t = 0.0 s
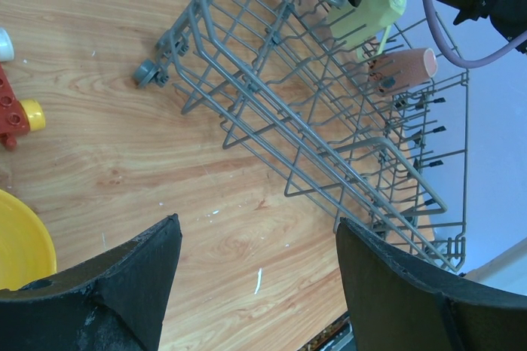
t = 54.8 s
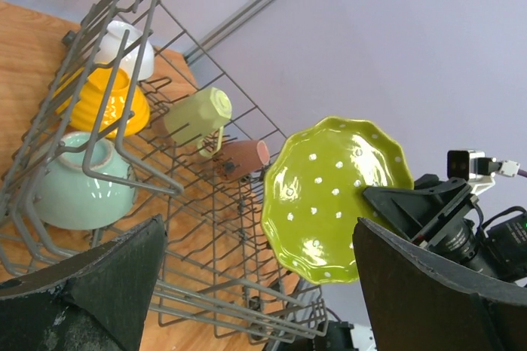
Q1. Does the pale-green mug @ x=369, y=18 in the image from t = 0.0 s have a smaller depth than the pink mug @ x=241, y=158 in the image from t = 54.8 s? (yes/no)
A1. yes

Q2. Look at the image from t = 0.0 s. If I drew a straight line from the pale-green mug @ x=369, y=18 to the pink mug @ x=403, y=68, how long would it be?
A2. roughly 121 mm

